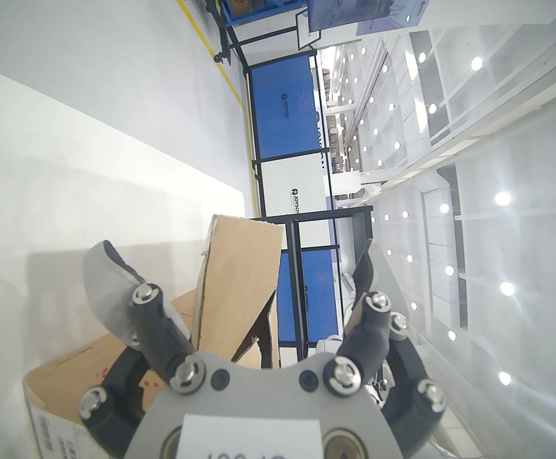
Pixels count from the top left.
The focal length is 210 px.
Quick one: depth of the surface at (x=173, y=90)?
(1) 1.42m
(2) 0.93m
(1)
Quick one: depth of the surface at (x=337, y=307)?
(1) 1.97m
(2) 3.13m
(2)
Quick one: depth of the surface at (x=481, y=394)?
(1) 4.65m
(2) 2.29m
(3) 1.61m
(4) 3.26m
(4)
